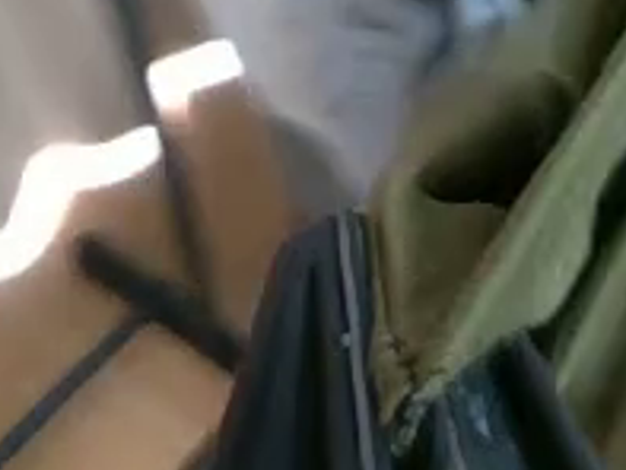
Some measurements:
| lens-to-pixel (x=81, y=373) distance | 99.9 cm |
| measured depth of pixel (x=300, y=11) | 62.2 cm |
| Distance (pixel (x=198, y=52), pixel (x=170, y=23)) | 7.3 cm |
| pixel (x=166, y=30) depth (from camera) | 114.2 cm |
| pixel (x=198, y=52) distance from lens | 119.5 cm |
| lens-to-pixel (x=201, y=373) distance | 100.3 cm |
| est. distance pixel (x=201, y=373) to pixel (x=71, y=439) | 13.9 cm |
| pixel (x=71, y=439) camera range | 96.9 cm |
